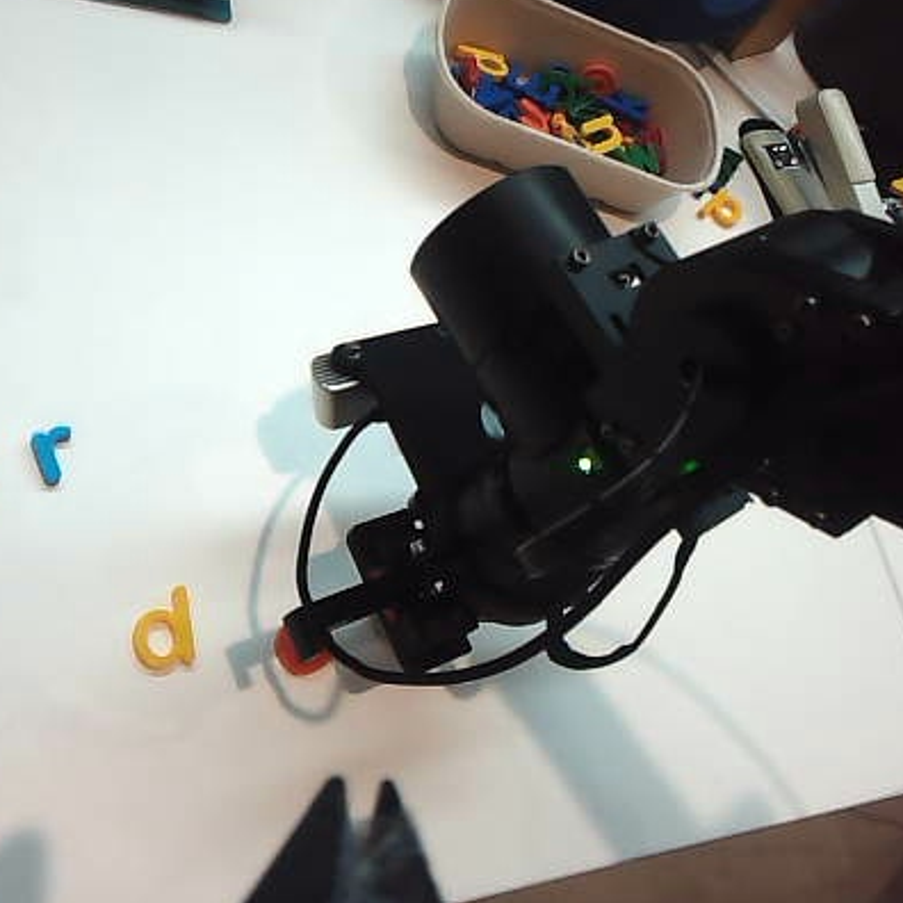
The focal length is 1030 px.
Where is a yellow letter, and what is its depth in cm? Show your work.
Position in the image: (165, 635)
Opposite edges: (132, 633), (191, 627)
Size in the image = √((191 − 132)² + (633 − 627)²) = 59 px
Actual size ≈ 2.3 cm
Distance = focal length × actual size ÷ size in the image = 1030 × 2.3 ÷ 59 = 40.2 cm
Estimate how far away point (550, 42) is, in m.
0.65
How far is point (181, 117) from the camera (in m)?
0.54
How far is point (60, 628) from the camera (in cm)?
41.1
